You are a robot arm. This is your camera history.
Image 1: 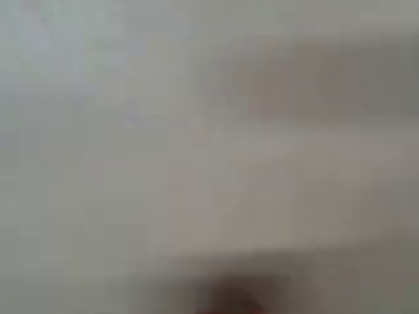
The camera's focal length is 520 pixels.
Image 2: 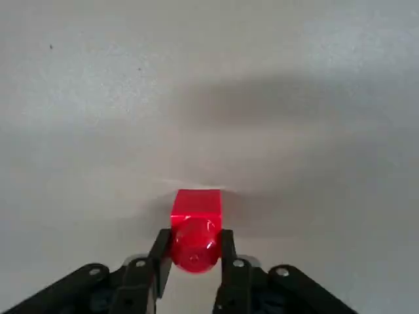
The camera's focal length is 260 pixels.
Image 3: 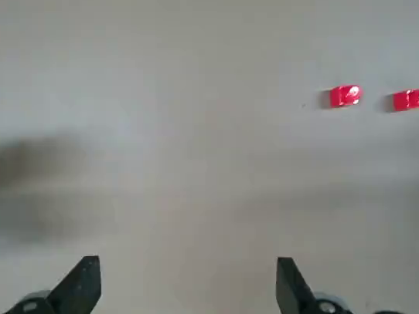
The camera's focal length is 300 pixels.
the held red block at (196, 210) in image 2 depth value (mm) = 148
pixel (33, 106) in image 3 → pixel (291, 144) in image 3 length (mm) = 475
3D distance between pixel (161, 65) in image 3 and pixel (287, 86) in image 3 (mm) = 228
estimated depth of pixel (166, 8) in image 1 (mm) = 172
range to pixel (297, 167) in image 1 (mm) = 177
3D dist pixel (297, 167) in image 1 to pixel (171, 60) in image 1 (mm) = 56
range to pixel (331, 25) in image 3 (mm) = 535
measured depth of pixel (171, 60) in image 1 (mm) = 176
